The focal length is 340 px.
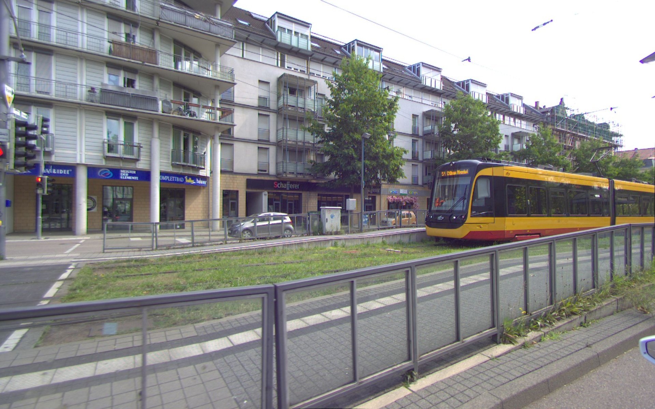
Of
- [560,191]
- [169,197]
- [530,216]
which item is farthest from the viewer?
[169,197]

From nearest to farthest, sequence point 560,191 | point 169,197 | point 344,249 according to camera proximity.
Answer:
1. point 344,249
2. point 560,191
3. point 169,197

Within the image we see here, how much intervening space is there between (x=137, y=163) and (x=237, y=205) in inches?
335

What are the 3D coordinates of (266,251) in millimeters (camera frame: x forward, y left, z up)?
(10740, 2019, -1373)

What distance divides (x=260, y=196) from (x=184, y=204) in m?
6.21

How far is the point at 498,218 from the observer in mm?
13582

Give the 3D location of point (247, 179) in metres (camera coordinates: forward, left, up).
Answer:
(27.95, 6.84, 2.20)

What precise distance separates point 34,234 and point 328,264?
17298 millimetres

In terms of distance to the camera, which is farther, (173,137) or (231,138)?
(231,138)

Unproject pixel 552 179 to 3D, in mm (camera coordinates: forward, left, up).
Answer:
(15989, -10568, 1277)

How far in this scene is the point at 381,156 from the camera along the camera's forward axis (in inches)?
976

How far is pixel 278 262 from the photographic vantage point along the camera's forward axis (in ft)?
27.5

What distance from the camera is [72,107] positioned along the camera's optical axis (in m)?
18.7

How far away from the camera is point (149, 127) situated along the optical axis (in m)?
21.3

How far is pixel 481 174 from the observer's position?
13.3m

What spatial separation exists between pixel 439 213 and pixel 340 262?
661 centimetres

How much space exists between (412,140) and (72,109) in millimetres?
31713

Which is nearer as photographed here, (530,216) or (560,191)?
(530,216)

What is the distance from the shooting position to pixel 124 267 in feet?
25.4

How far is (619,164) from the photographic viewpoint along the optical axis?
6072 centimetres

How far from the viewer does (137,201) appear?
23.8 m

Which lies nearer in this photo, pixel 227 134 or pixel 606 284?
pixel 606 284

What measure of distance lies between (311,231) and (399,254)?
18.0ft
